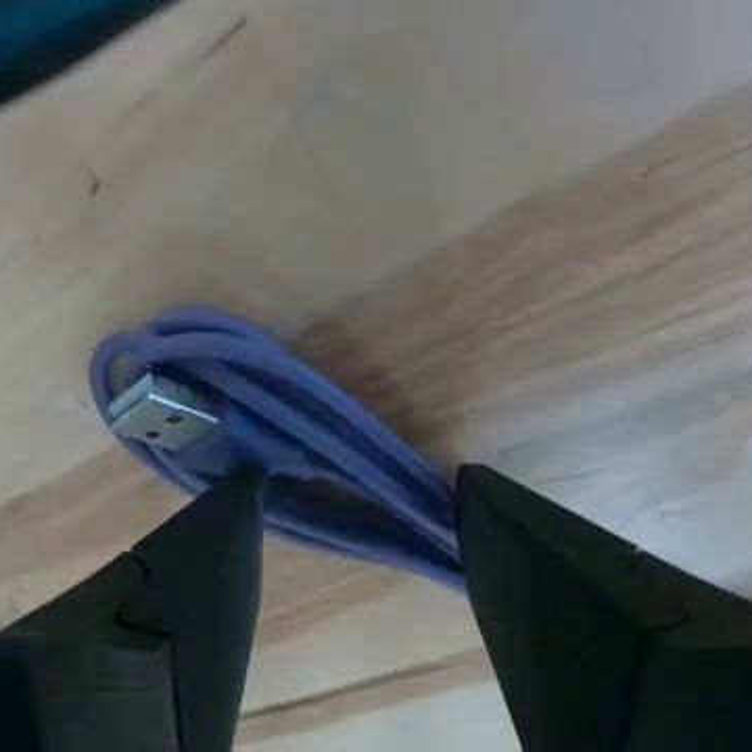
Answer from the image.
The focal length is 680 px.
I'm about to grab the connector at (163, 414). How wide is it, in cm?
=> 1.5 cm
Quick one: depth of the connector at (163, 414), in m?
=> 0.105 m
